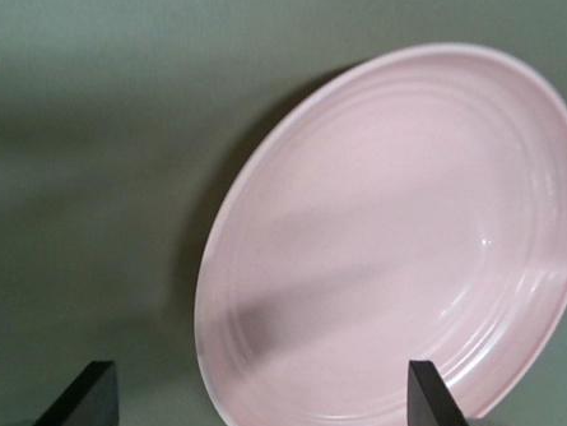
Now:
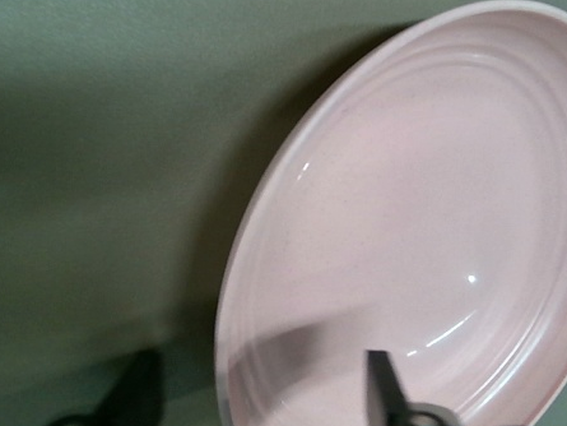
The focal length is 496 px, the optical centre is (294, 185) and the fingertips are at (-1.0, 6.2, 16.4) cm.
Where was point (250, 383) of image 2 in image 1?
[230, 343]
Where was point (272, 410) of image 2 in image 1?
[250, 367]
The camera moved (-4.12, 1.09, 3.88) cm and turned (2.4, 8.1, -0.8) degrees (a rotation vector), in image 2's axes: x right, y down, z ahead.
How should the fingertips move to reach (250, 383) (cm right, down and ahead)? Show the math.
Same point in image 1: (230, 343)
Lens distortion: small
Without the rotation = (230, 343) rotated by (-2.4, -8.1, 0.8) degrees = (153, 370)
Shift in x = 153 − 250 = -97 px
Pixels from centre = 153 − 294 = -141 px
Depth = (focal length × move right − pixels from centre × move ahead) ÷ shift = (496 × (-4.12) − (-141) × 3.88) ÷ (-97) = (-2043.52 − (-547.08)) ÷ (-97) = -1496.44 ÷ (-97) = 15.4 cm
Right of the camera = (x − centre x) × depth ÷ focal length = (250 − 294) × 15.4 ÷ 496 = -1.4 cm
Down from the camera = (y − centre y) × depth ÷ focal length = (383 − 185) × 15.4 ÷ 496 = 6.1 cm
Offset = (right, down, depth) − fingertips = (-1.4, 6.1, 15.4) − (-1.0, 6.2, 16.4) = (-0.4, -0.1, -1.0) cm
Would closing now pinch that exact spot? yes
